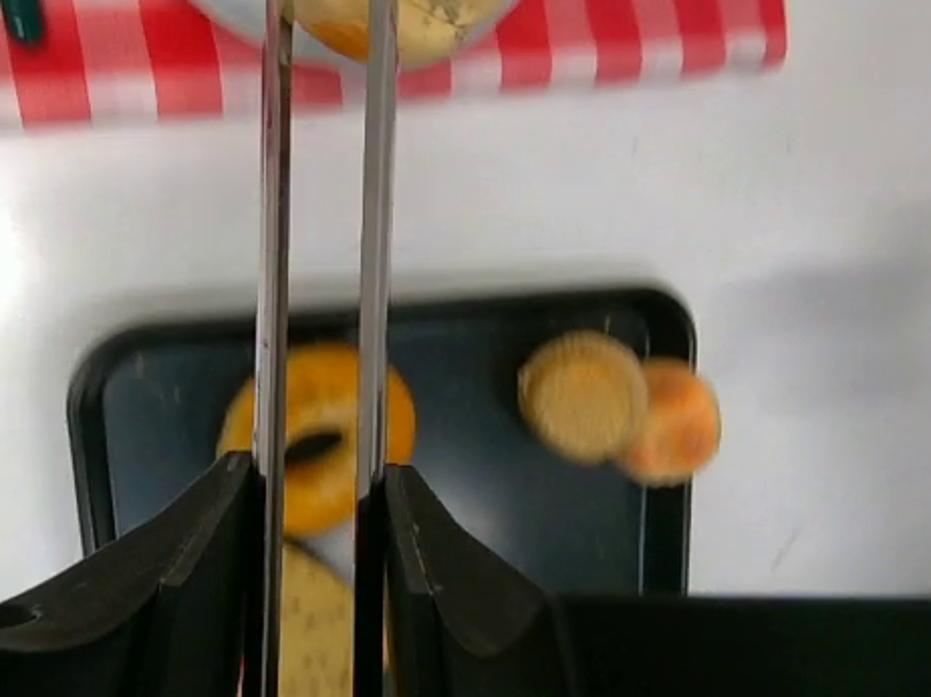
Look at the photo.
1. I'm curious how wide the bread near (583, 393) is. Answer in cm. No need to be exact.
I'd put it at 7 cm.
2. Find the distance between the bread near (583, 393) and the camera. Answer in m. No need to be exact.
It's roughly 0.41 m from the lens.
